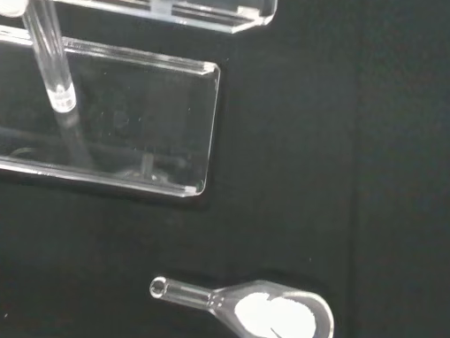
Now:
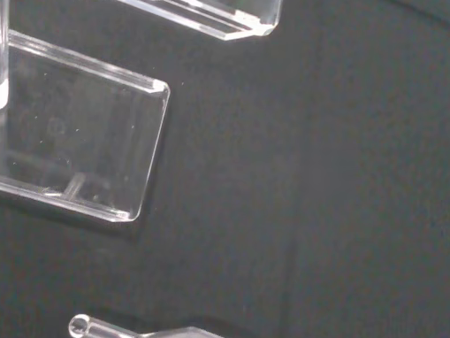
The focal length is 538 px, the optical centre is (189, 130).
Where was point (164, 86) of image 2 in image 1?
[214, 66]
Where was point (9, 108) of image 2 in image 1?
[79, 108]
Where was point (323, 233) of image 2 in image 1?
[384, 184]
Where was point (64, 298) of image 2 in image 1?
[148, 267]
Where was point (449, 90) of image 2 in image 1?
out of view
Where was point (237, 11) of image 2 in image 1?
[239, 8]
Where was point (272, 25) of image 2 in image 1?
[270, 14]
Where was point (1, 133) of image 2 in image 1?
[76, 130]
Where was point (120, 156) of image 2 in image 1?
[181, 136]
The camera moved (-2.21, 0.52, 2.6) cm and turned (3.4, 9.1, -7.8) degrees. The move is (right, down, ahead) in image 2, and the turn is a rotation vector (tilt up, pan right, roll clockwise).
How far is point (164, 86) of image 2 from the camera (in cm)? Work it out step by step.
Same point in image 1: (214, 66)
Lens distortion: small
With the camera's turn undone = (214, 66) rotated by (-3.4, -9.1, 7.8) degrees = (135, 96)
Shift in x = 135 − 164 = -29 px
Pixels from centre = 135 − 189 = -54 px
Depth = (focal length × move right − pixels from centre × move ahead) / shift = (538 × (-2.21) − (-54) × 2.6) / (-29) = (-1188.98 − (-140.4)) / (-29) = -1048.58 / (-29) = 36.2 cm
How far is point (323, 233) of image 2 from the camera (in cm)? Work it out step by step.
Same point in image 1: (384, 184)
Lens distortion: small
With the camera's turn undone = (384, 184) rotated by (-3.4, -9.1, 7.8) degrees = (283, 233)
Shift in x = 283 − 323 = -40 px
Pixels from centre = 283 − 189 = 94 px
Depth = (focal length × move right − pixels from centre × move ahead) / shift = (538 × (-2.21) − 94 × 2.6) / (-40) = (-1188.98 − 244.4) / (-40) = -1433.38 / (-40) = 35.8 cm
